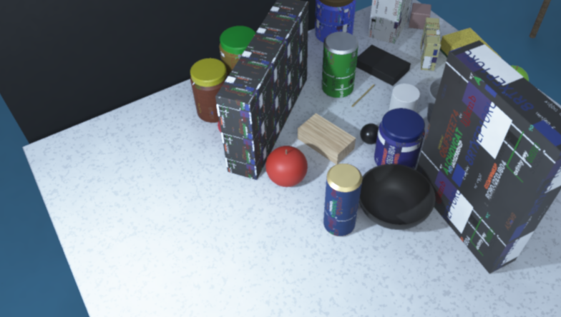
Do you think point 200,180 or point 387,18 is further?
point 387,18

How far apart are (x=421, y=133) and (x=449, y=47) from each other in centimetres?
33.5

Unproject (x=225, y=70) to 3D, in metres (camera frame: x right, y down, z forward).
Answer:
(-0.101, -0.163, 0.985)

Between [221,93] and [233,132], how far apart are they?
0.255 ft

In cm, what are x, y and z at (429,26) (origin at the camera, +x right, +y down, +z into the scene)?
(31.1, -27.7, 111.9)

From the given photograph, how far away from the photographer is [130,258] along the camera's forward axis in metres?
0.866

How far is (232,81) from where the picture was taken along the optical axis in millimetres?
847

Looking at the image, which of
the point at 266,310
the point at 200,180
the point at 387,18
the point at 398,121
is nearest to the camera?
the point at 266,310

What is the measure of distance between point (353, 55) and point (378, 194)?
0.270m

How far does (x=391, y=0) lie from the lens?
1116mm

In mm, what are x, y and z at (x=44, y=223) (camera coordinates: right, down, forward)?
(-852, 233, 1931)

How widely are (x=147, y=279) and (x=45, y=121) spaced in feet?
2.234

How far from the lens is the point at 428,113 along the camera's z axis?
1.023 meters

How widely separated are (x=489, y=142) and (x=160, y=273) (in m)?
0.527

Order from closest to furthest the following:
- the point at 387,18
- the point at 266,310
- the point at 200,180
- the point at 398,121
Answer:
the point at 266,310
the point at 398,121
the point at 200,180
the point at 387,18

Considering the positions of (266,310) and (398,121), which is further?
(398,121)

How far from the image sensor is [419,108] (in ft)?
3.495

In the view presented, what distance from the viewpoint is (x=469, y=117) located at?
2.414 feet

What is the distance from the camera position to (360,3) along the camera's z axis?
2738 millimetres

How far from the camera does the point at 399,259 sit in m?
0.854

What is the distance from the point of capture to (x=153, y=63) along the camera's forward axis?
54.83 inches

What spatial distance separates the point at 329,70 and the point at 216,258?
42.3 centimetres
